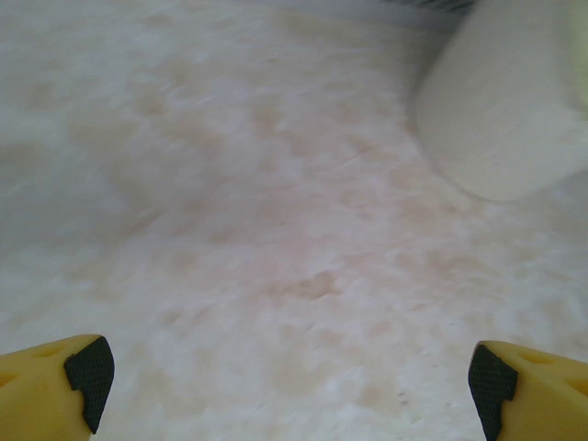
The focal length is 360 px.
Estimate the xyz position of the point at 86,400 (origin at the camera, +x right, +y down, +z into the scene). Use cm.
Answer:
(-4.7, 4.1, 8.3)

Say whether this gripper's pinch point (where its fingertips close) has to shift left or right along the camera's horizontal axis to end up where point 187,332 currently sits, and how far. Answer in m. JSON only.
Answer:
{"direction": "left", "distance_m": 0.091}

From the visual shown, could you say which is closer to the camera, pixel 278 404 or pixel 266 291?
pixel 278 404

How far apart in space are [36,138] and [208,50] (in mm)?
231

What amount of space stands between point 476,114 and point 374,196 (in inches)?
5.63

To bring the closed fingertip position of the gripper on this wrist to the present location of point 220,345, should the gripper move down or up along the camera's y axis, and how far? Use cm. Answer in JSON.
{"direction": "down", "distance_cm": 7.6}

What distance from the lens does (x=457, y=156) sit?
44.7cm

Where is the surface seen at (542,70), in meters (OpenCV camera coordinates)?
(0.230, -0.138, 0.322)

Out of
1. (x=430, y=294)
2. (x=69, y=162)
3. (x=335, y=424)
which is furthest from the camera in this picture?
(x=430, y=294)

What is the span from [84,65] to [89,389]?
435mm

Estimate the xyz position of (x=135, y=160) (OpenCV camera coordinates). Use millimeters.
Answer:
(-160, -66, 379)

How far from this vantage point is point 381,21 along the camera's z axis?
58.6 centimetres

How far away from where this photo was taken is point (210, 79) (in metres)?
0.449

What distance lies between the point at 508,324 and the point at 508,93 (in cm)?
25.7

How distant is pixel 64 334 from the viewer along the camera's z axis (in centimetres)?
29.8

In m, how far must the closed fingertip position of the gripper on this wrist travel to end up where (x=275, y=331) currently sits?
0.260

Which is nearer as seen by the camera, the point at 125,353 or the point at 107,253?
the point at 125,353

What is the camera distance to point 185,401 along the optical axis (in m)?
0.301

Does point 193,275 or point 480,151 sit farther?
point 480,151

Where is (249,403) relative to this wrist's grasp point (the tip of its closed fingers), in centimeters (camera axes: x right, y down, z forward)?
(-3.4, 12.2, 21.9)

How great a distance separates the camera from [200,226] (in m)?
0.368

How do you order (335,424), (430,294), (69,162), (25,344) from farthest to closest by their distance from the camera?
1. (430,294)
2. (69,162)
3. (335,424)
4. (25,344)

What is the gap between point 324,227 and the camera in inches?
15.95

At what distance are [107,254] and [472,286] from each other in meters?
0.399

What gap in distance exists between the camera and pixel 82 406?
0.082m

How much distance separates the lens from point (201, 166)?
1.299 feet

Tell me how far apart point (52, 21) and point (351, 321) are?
0.485 m
